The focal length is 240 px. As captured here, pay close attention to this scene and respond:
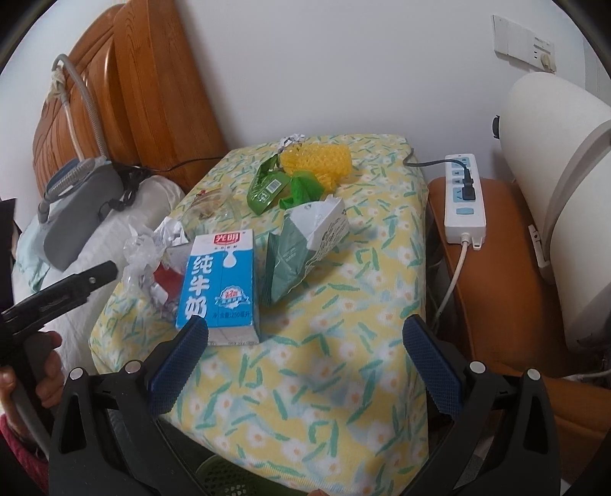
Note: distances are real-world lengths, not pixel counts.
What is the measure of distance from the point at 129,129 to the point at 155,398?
0.58 meters

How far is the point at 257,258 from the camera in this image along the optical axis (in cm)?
26.0

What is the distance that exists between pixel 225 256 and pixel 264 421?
0.14m

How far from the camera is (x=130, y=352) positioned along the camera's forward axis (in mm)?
199

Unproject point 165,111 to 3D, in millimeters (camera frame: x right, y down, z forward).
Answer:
(-272, -273, 339)

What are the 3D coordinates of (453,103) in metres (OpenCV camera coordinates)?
(0.299, -0.298, 0.332)

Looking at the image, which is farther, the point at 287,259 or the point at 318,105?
the point at 318,105

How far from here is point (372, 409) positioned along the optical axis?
0.444ft

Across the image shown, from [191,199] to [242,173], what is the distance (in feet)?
0.34

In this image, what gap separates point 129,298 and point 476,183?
524 mm

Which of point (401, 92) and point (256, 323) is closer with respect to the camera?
point (256, 323)

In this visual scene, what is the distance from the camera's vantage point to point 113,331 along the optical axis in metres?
0.22

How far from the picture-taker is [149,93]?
0.31 m

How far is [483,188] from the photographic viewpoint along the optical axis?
1.032ft

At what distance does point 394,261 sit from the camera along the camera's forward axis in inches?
8.46

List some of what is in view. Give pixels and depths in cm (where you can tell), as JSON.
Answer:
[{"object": "power strip", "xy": [464, 198], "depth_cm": 26.2}, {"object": "milk carton", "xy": [222, 279], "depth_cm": 18.7}, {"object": "white appliance", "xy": [554, 153]}, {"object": "yellow mesh", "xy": [321, 160]}, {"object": "green-white bag", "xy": [302, 248], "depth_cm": 19.2}]

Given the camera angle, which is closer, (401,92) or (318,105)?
(401,92)

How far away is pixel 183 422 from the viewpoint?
0.481 feet
